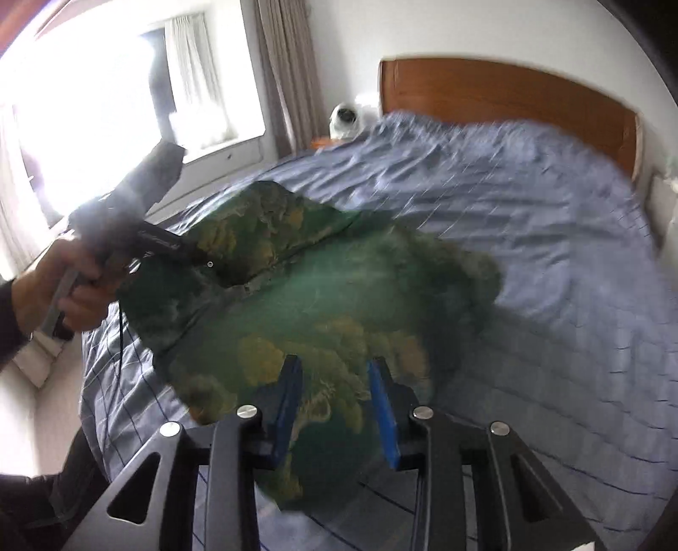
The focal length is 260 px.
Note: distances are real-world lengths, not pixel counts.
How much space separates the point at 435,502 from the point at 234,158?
7.473ft

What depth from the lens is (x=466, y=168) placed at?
802 mm

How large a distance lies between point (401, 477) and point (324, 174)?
850 millimetres

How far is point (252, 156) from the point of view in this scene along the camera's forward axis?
6.293 feet

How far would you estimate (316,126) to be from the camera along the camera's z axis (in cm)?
203.2

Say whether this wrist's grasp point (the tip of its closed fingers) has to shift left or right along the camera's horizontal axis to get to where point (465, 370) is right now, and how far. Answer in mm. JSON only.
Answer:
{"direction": "right", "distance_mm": 139}

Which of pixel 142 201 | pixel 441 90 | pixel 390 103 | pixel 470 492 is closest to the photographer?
pixel 470 492

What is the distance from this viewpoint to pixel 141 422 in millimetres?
228

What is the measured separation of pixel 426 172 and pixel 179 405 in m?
0.892

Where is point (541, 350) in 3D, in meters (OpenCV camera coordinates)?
(0.245, 0.068, 0.230)

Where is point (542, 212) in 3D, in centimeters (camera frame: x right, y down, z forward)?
(56.3, -21.6, 51.1)

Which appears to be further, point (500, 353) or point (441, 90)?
point (441, 90)

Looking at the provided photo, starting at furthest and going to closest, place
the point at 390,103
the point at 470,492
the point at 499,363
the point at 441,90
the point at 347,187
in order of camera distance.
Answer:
the point at 390,103 > the point at 441,90 > the point at 347,187 > the point at 499,363 > the point at 470,492

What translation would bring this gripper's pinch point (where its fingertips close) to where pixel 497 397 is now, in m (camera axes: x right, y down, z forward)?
(0.163, 0.068, 0.078)

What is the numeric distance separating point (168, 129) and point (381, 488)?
9.521 ft

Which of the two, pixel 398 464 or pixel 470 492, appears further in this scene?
pixel 470 492

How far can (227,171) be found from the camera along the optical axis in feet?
5.991

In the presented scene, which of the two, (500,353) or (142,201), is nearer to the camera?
(142,201)

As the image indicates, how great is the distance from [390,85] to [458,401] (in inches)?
77.07

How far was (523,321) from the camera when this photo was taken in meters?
0.269

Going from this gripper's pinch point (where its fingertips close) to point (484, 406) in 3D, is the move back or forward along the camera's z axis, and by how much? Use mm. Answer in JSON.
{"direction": "forward", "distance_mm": 76}

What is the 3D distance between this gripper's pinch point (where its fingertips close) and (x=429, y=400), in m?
0.140

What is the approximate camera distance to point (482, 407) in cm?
20.5

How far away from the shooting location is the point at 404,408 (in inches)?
3.07

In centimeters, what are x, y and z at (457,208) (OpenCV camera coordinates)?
(28.4, -19.3, 52.6)

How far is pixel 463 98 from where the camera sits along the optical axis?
3.581 feet

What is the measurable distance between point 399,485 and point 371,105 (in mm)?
2281
